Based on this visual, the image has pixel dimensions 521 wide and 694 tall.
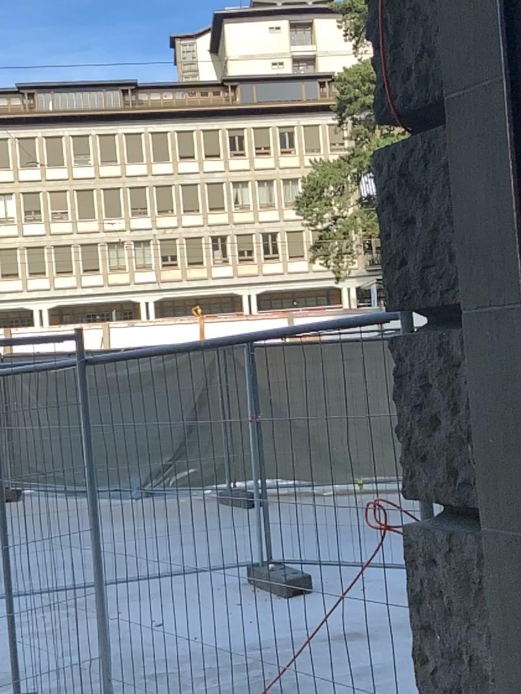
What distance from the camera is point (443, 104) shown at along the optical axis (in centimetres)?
242

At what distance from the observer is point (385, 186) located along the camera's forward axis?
2.74 m

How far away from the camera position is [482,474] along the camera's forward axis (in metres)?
2.42

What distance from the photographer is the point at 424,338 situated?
2.53 meters

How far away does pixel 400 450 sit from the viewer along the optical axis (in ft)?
8.81

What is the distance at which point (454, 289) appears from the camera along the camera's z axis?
244 cm

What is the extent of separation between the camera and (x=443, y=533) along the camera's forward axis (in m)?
2.62
